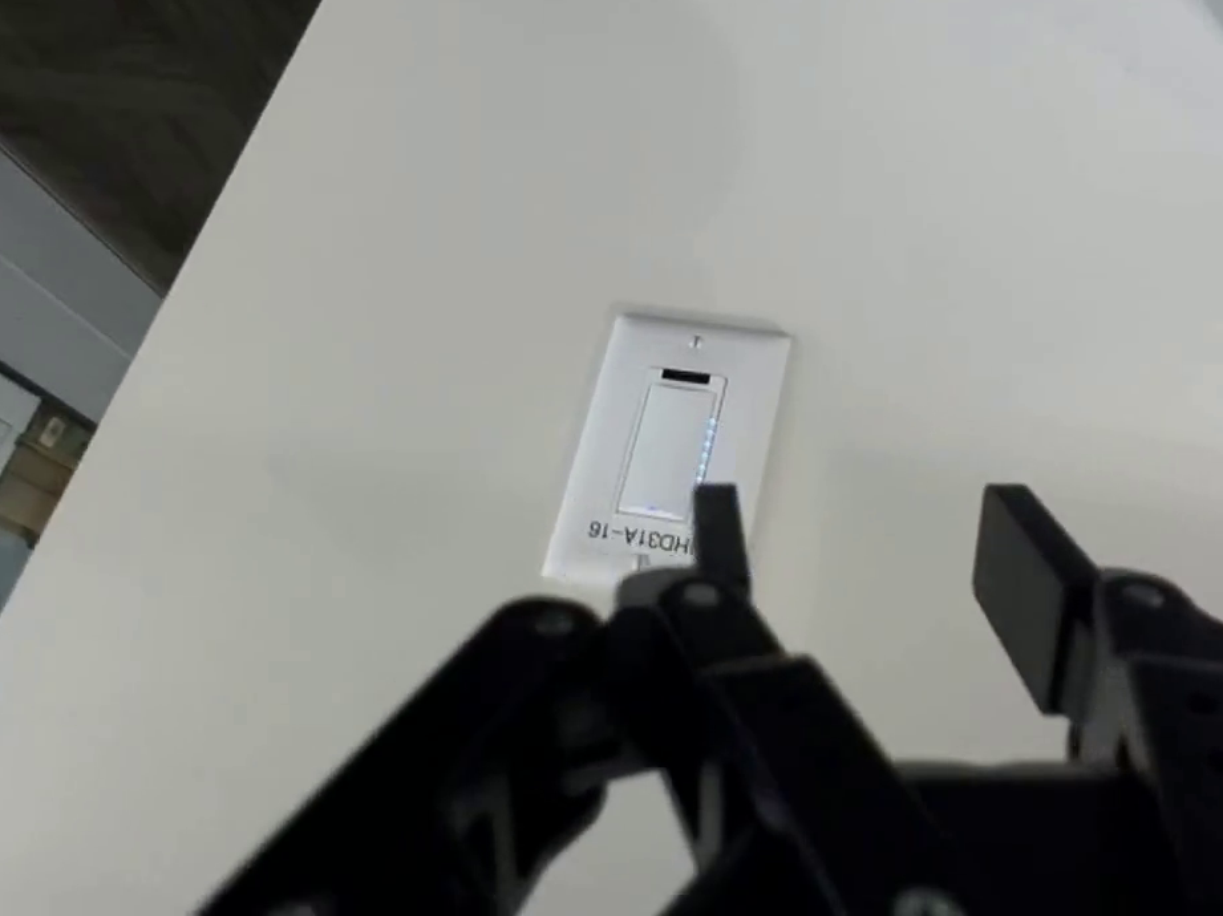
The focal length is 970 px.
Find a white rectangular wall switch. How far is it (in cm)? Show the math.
Location: (692, 373)
Opposite edges: (582, 435), (761, 479)
Apparent size = sqrt((761 - 582)^2 + (479 - 435)^2) = 184 px
Actual size ≈ 7.5 cm
Distance = focal length * actual size / apparent size = 970 * 7.5 / 184 = 39.5 cm
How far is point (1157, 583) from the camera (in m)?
0.127
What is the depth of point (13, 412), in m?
2.494
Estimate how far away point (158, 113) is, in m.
2.094
